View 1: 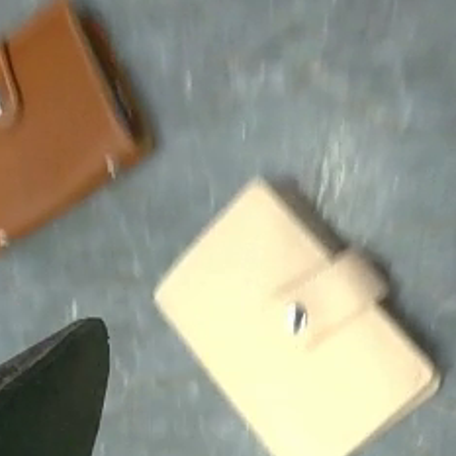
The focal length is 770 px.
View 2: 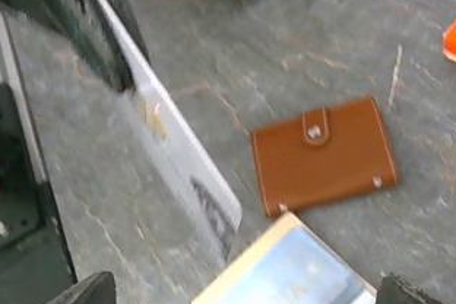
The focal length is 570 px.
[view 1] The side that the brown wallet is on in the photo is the left.
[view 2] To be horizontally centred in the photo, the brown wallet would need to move left.
